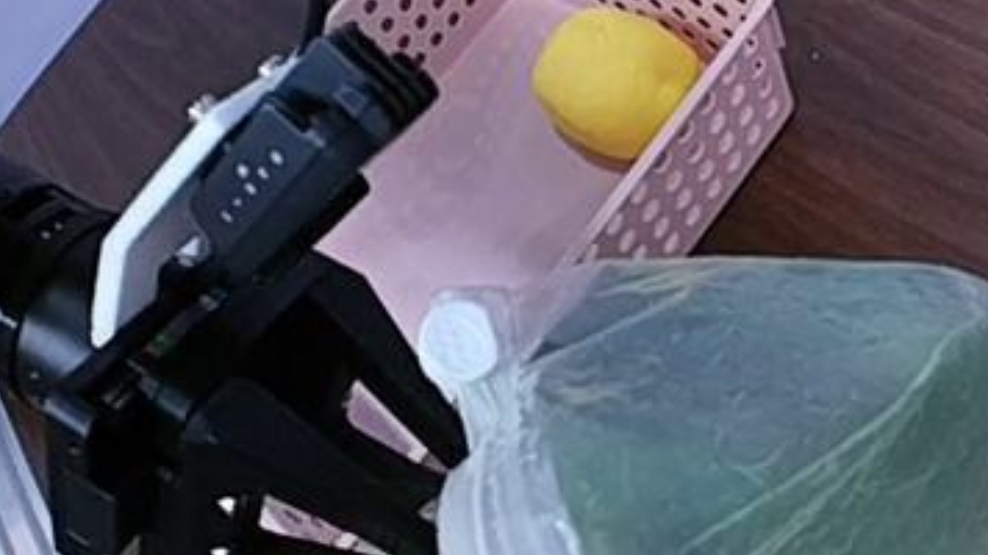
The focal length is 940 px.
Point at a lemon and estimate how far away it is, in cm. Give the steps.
Location: (611, 76)
Edge pixels: (568, 138), (651, 20)
Apparent size = √((651 − 568)² + (138 − 20)²) = 144 px
Physical size ≈ 6.5 cm
Depth = focal length × physical size ÷ apparent size = 940 × 6.5 ÷ 144 = 42.4 cm
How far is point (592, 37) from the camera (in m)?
0.408
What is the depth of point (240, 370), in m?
0.211
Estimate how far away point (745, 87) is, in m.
0.367
